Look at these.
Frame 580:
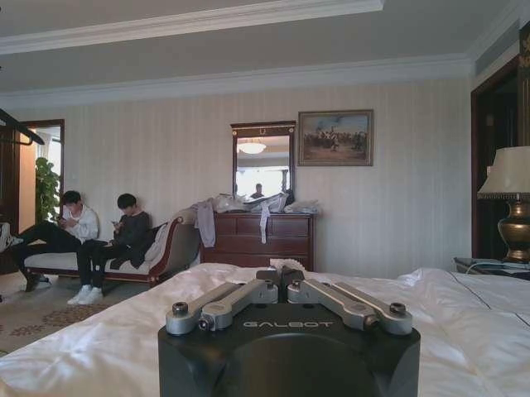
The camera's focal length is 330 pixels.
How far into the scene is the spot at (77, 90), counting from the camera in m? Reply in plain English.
I'd estimate 4.29 m.
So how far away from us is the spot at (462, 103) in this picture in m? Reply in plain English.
Somewhere near 3.30 m.
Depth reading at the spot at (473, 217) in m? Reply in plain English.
About 3.21 m from the camera.
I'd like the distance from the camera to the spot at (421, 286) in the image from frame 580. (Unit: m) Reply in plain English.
1.38 m.
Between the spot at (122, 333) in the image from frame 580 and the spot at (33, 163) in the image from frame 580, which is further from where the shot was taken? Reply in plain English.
The spot at (33, 163) in the image from frame 580 is deeper.
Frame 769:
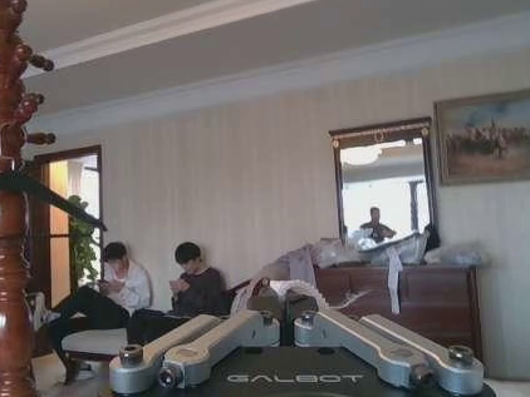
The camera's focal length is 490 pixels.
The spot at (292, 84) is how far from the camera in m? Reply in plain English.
Around 4.04 m.
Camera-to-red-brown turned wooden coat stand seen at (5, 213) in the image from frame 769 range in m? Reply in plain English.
0.94 m or so.
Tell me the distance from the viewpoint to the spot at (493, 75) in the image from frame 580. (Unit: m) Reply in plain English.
Estimated at 2.76 m.
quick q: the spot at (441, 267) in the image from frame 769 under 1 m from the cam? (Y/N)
N.
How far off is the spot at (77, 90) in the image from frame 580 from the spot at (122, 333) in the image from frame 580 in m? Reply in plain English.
About 4.43 m, straight-line.
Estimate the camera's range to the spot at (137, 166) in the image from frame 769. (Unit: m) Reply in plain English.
Depth: 4.68 m.
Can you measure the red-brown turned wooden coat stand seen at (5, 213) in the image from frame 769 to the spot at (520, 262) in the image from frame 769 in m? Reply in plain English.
Straight line: 3.25 m.
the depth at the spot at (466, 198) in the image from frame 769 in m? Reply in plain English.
3.45 m, roughly.
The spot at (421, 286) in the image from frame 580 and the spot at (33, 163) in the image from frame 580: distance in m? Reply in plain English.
Roughly 5.57 m.
